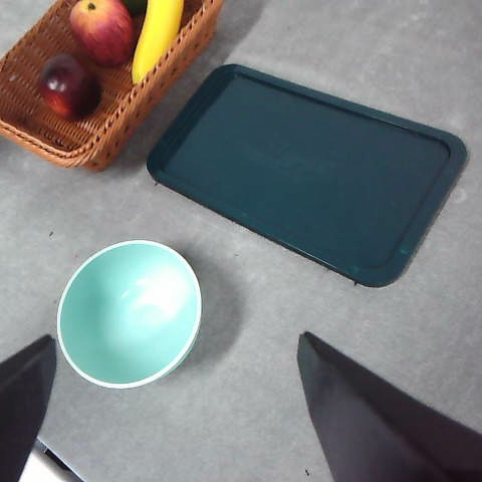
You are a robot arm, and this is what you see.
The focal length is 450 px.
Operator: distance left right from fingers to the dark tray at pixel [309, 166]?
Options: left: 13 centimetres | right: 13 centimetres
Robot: right: 13 centimetres
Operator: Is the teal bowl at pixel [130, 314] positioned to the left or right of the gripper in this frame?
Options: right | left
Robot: left
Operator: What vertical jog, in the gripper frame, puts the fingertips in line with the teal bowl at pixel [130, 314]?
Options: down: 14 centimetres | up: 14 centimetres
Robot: down: 14 centimetres
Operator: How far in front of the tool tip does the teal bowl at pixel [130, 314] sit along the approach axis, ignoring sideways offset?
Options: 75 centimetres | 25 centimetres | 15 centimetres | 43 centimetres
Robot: 25 centimetres
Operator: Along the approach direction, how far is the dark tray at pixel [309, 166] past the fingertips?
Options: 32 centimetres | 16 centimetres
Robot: 32 centimetres
